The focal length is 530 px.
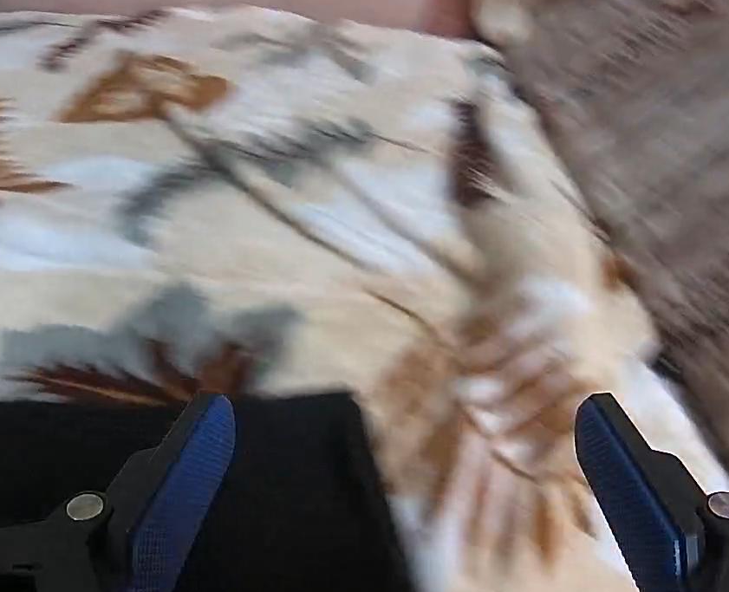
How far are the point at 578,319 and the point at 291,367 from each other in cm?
13.6

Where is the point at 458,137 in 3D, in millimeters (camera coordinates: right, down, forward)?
(76, -129, 416)

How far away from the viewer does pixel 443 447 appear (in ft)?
0.709

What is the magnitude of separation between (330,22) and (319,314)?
405 mm

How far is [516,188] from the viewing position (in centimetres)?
30.6

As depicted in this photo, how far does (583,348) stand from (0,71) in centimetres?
48.5

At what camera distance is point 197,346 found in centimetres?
23.5

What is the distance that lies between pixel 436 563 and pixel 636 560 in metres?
0.120

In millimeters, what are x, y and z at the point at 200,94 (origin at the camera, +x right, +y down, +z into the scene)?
(-132, -157, 388)

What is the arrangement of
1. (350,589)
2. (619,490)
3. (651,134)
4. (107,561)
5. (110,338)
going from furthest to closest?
(651,134)
(110,338)
(350,589)
(619,490)
(107,561)

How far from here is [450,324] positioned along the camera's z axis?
10.84 inches

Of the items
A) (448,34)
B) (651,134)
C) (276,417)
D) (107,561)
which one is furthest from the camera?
(448,34)

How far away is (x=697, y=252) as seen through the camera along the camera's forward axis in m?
0.301

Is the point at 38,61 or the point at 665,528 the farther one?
the point at 38,61

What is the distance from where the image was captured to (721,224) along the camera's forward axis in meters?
0.292

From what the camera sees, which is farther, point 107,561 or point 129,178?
point 129,178

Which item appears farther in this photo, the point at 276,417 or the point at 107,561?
the point at 276,417

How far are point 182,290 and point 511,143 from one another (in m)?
0.245

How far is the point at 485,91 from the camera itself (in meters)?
0.479

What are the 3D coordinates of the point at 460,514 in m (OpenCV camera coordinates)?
(0.036, 0.086, 0.194)

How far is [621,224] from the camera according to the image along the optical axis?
14.20 inches

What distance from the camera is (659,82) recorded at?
0.379 m

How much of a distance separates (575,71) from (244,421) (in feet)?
1.506
